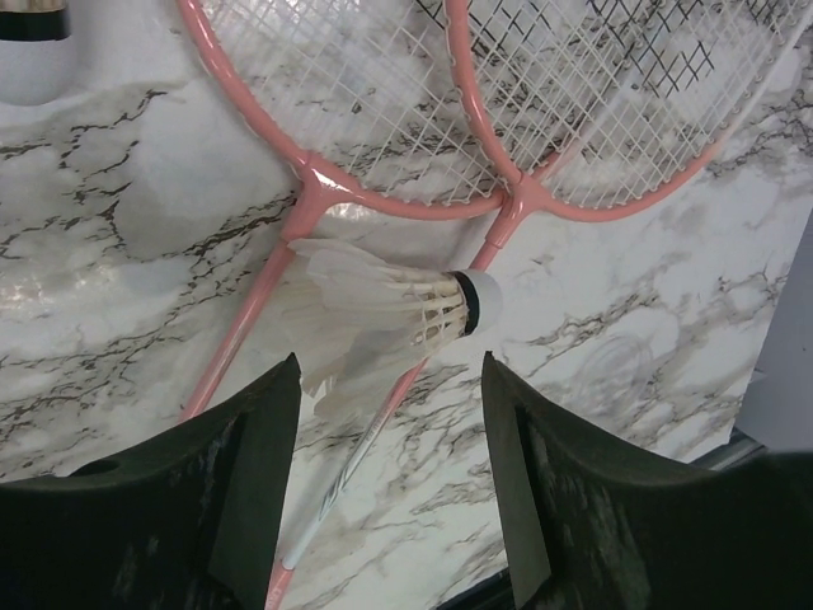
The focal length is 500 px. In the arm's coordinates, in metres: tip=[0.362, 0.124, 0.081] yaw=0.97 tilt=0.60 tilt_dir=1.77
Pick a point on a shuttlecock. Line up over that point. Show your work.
Shuttlecock: pixel (362, 318)
Spot straight below the gripper: (377, 358)
Offset right in the picture ~ -0.004 m
Offset up in the picture ~ 0.014 m
Picture right, in the arm's axes = (cos(yaw), sin(yaw)) = (cos(0.97), sin(0.97)) = (0.565, 0.825)
Picture up, in the arm's axes = (-sin(yaw), cos(yaw)) = (-0.825, 0.565)
Move = offset right * picture right + offset up * picture up = -0.004 * (0.565, 0.825) + 0.014 * (-0.825, 0.565) = (-0.014, 0.005) m
Target = tip + move = (0.362, 0.124) + (-0.014, 0.005) = (0.348, 0.129) m
Distance to move = sqrt((-0.014)**2 + 0.005**2) = 0.015 m
Lined up before moving (within 0.02 m)? 0.015 < 0.02, so yes
